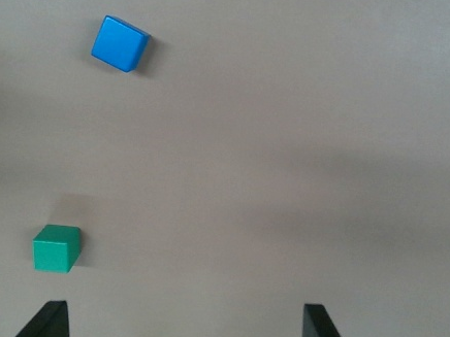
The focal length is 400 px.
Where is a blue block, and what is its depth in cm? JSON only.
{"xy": [121, 43], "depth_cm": 46.7}
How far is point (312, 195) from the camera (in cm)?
58.7
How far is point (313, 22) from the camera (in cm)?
51.2
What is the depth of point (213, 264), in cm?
62.2
